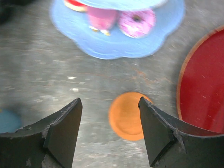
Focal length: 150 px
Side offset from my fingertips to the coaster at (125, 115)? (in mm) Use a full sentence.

The lateral shift required before the jaws line up with the coaster at (125, 115) is 27 mm to the right.

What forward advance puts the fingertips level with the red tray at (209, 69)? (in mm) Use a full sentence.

Along where the gripper points, the separation between its tips and the red tray at (209, 69) is 128 mm.

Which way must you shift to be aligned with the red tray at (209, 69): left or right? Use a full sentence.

To reach the red tray at (209, 69), the hand has to go right.

